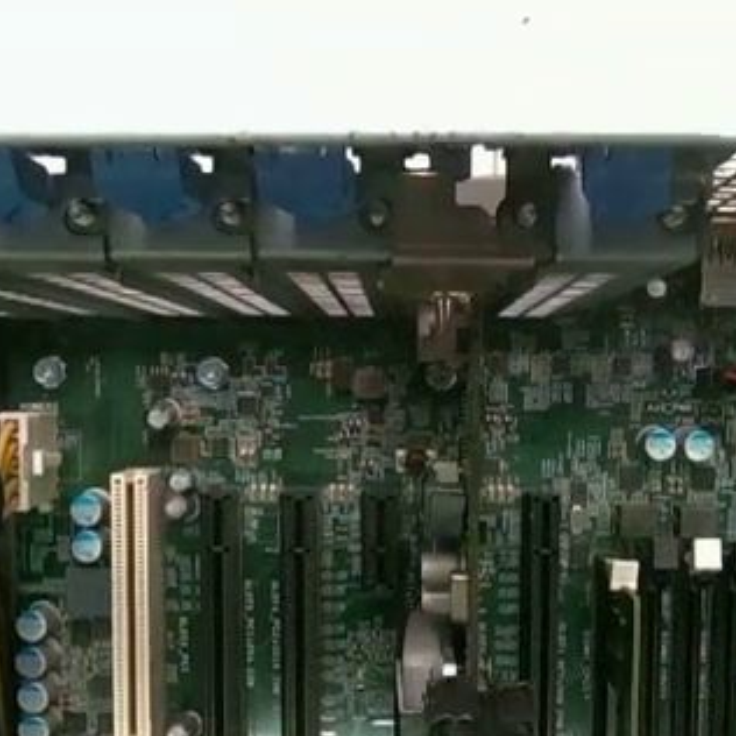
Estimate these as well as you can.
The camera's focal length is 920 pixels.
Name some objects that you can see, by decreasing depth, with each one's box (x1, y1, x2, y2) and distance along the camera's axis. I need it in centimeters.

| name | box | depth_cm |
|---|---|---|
| blue silver capacitor | [14, 601, 63, 643] | 23.2 |
| blue silver capacitor | [16, 673, 61, 715] | 23.2 |
| blue silver capacitor | [14, 638, 63, 680] | 23.1 |
| blue silver capacitor | [675, 426, 717, 463] | 23.1 |
| blue silver capacitor | [70, 487, 109, 529] | 23.1 |
| blue silver capacitor | [70, 529, 105, 566] | 23.0 |
| blue silver capacitor | [638, 426, 678, 463] | 23.0 |

